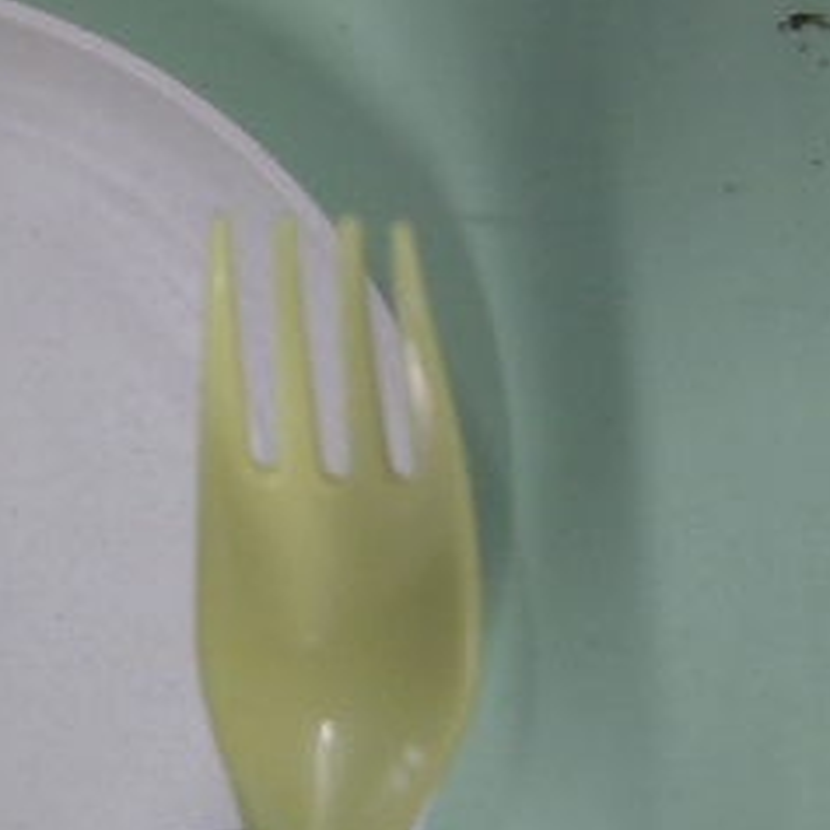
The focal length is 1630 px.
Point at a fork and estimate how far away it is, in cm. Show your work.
Location: (337, 572)
Opposite edges: (211, 710), (467, 710)
Apparent size = 467 - 211 = 256 px
Actual size ≈ 2.4 cm
Distance = focal length × actual size / apparent size = 1630 × 2.4 / 256 = 15.3 cm
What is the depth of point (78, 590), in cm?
27.0
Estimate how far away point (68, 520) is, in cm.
26.8
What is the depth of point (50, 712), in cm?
27.4
